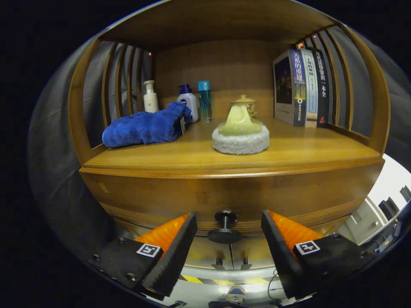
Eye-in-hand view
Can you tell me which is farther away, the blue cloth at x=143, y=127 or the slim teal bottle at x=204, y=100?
the slim teal bottle
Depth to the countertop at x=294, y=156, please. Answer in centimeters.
approx. 14.1 cm
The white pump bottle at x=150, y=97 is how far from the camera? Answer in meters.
approx. 0.390 m
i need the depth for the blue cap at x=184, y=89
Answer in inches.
approx. 15.1 in
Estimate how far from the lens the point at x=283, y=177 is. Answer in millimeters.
approx. 125 mm
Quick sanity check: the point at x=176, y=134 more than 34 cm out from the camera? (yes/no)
no
